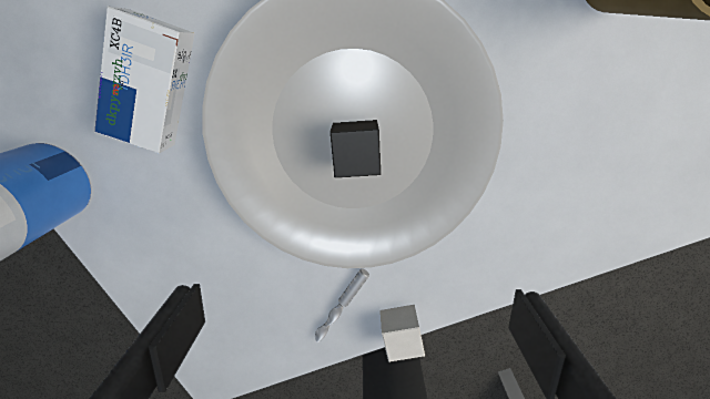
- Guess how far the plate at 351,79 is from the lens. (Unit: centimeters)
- Roughly 29.2 cm.
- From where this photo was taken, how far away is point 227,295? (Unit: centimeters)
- Depth: 37.2 cm.
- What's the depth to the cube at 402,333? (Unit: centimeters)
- 34.4 cm, roughly.
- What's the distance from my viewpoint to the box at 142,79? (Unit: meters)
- Approximately 0.270 m.
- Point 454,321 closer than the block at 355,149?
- No
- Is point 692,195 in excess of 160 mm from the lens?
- Yes
